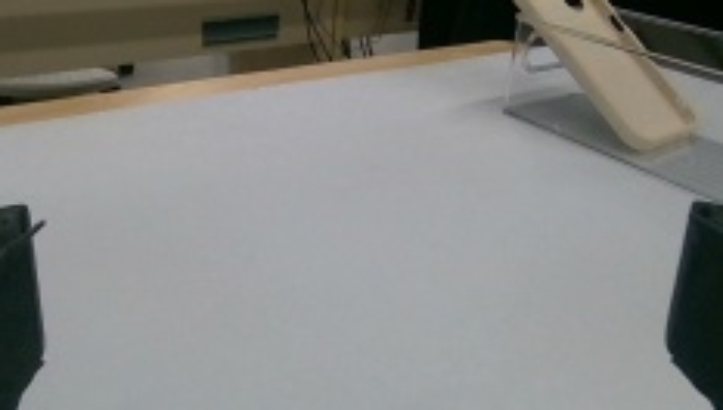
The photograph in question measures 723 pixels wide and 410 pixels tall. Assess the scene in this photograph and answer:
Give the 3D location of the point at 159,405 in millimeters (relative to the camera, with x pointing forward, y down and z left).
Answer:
(221, 68, 68)

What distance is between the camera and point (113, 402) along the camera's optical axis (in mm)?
219

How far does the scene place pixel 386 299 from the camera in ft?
0.951

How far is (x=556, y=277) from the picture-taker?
1.051ft

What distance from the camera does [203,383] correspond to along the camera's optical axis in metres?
0.233

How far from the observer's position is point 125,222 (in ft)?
1.063

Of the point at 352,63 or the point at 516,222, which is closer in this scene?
the point at 516,222

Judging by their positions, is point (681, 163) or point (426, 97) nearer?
point (681, 163)

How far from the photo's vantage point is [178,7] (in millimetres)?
1511

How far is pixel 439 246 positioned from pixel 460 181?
0.262 ft

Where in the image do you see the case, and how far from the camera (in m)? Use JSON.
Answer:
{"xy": [597, 51], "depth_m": 0.494}

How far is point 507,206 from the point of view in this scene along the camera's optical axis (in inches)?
15.09

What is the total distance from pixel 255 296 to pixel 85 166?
16.1 cm

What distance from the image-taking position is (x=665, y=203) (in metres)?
0.407

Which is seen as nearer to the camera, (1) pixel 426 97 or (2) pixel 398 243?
(2) pixel 398 243

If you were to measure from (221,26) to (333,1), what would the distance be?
0.314 m

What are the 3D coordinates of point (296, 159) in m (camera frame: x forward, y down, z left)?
(0.410, -0.028, 0.041)

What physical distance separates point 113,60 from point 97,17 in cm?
10.9
